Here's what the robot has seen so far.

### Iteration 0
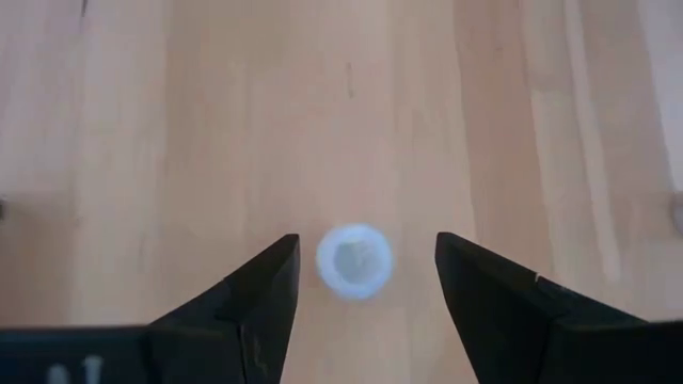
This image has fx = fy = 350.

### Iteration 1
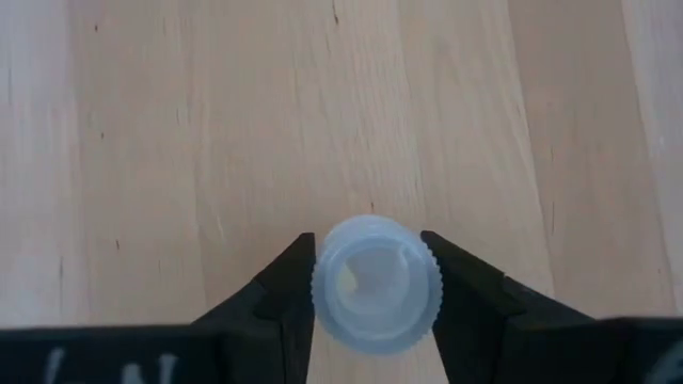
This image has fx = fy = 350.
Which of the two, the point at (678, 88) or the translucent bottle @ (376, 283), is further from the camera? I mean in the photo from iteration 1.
the point at (678, 88)

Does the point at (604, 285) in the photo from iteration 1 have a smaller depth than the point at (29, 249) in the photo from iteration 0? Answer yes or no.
yes

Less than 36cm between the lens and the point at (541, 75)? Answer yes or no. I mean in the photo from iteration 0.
yes

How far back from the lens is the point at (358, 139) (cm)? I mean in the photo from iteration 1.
14.5cm

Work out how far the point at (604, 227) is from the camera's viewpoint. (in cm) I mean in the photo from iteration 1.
14.2cm

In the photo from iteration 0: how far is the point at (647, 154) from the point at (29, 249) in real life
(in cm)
39.5cm

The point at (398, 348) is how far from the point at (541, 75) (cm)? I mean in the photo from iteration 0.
20.5cm

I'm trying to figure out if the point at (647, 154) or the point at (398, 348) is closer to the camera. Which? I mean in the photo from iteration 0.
the point at (398, 348)

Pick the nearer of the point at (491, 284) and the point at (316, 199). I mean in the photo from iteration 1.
the point at (491, 284)

